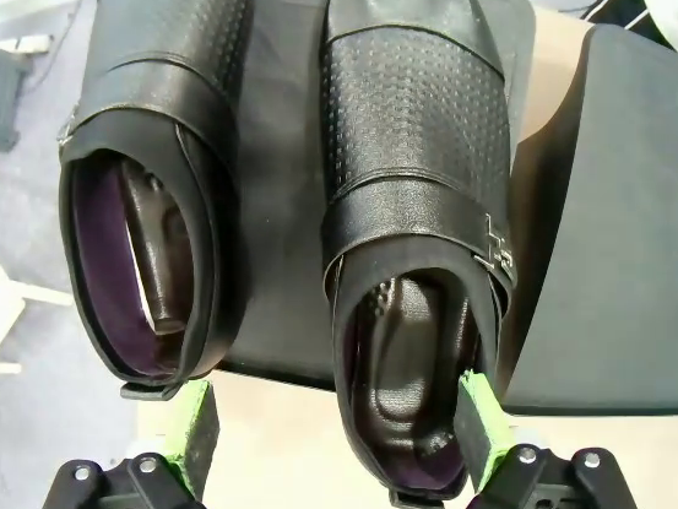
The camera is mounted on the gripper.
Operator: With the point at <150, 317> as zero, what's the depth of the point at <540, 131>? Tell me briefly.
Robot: The point at <540, 131> is more remote from the camera than the point at <150, 317> by 5.3cm.
